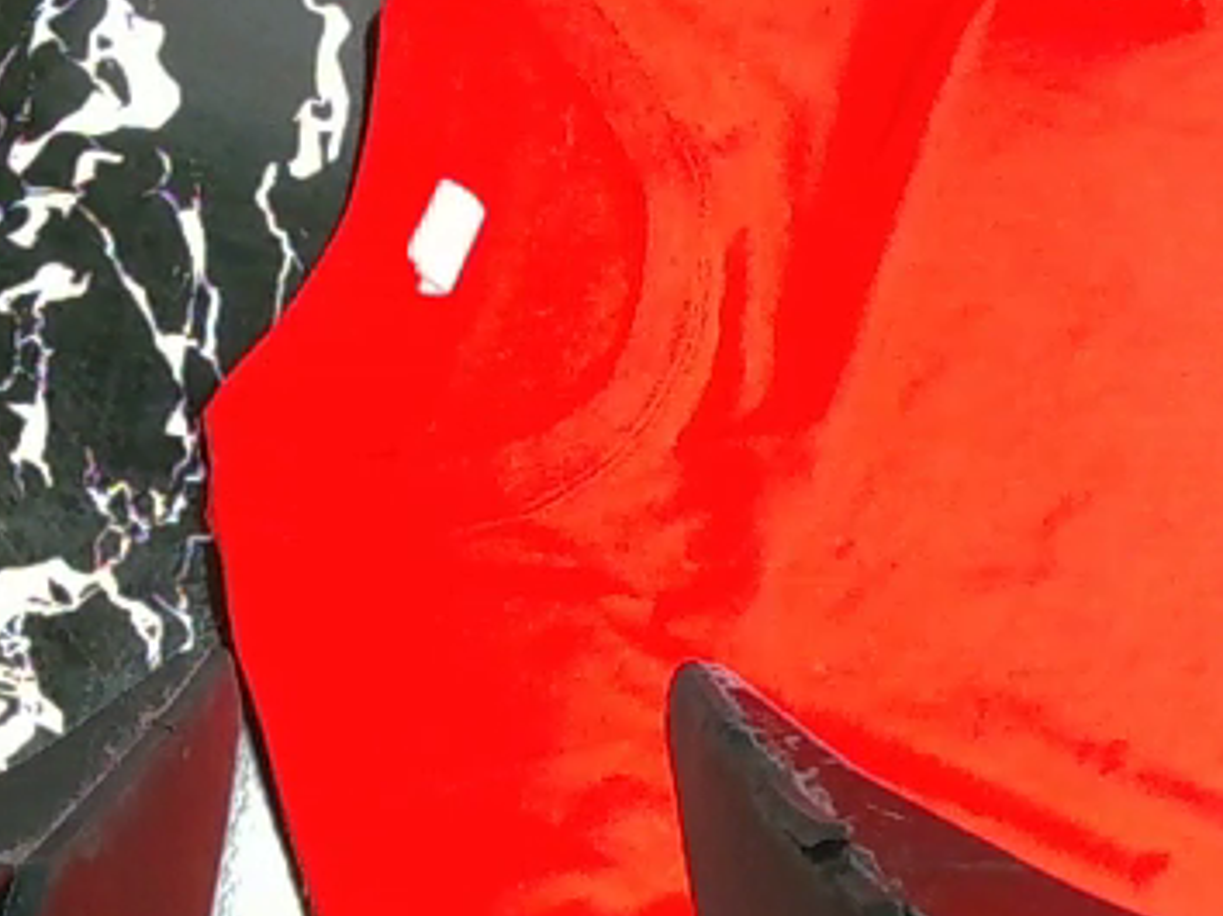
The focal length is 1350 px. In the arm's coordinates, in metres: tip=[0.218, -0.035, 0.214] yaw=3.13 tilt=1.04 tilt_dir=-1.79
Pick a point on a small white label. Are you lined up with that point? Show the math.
Small white label: at (450, 226)
Spot straight below the gripper: (188, 699)
Offset right in the image ≈ 0.066 m
Offset up in the image ≈ 0.132 m
Image right, in the arm's axes = (cos(yaw), sin(yaw)) = (cos(3.13), sin(3.13)) = (-1.000, 0.012)
Image up, in the arm's axes = (-sin(yaw), cos(yaw)) = (-0.012, -1.000)
Move = offset right × image right + offset up × image up = 0.066 × (-1.000, 0.012) + 0.132 × (-0.012, -1.000) = (-0.068, -0.131) m
Goal = tip + move = (0.218, -0.035) + (-0.068, -0.131) = (0.150, -0.166) m
Length of the move = √((-0.068)² + (-0.131)²) = 0.148 m
Lined up (within 0.02 m)? 0.148 ≥ 0.02, so no
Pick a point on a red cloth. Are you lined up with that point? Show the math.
Red cloth: at (1003, 330)
Spot straight below the gripper: (188, 699)
Offset right in the image ≈ 0.258 m
Offset up in the image ≈ 0.123 m
Image right, in the arm's axes = (cos(yaw), sin(yaw)) = (cos(3.13), sin(3.13)) = (-1.000, 0.012)
Image up, in the arm's axes = (-sin(yaw), cos(yaw)) = (-0.012, -1.000)
Move = offset right × image right + offset up × image up = 0.258 × (-1.000, 0.012) + 0.123 × (-0.012, -1.000) = (-0.259, -0.120) m
Goal = tip + move = (0.218, -0.035) + (-0.259, -0.120) = (-0.041, -0.155) m
Length of the move = √((-0.259)² + (-0.120)²) = 0.285 m
Lined up (within 0.02 m)? 0.285 ≥ 0.02, so no
